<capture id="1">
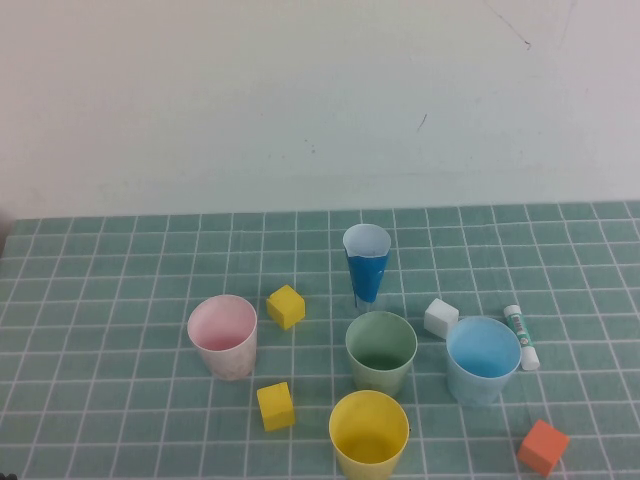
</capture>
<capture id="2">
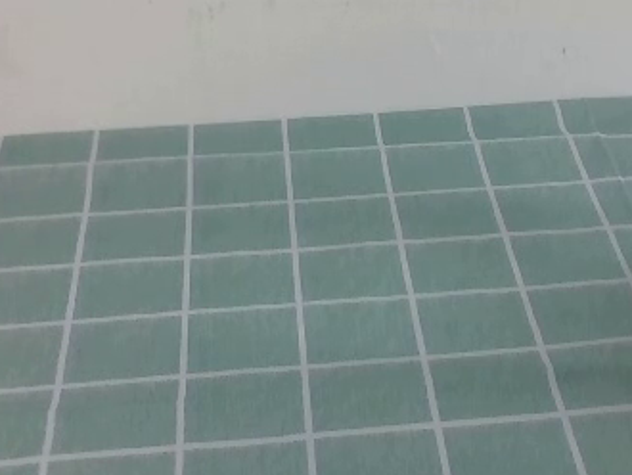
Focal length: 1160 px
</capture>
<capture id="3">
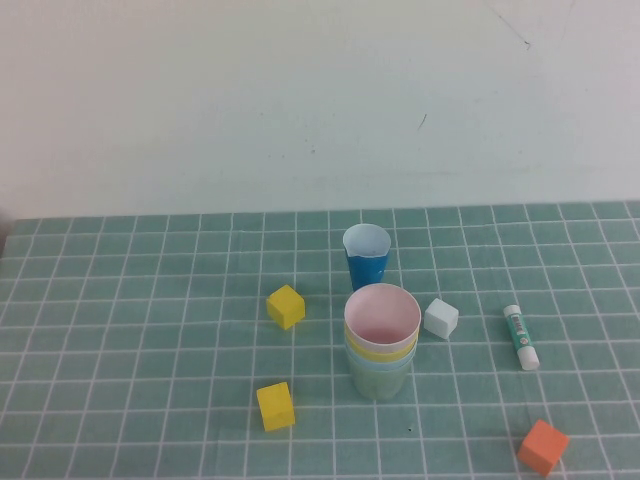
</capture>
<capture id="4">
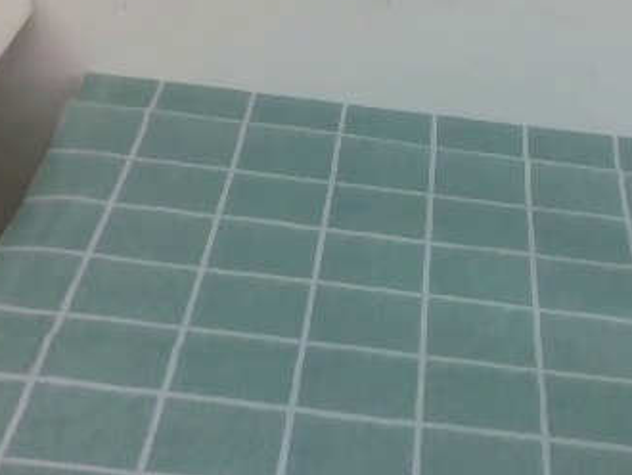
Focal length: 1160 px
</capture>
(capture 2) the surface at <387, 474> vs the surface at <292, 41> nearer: The surface at <387, 474>
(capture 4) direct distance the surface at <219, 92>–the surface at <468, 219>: 16.4cm
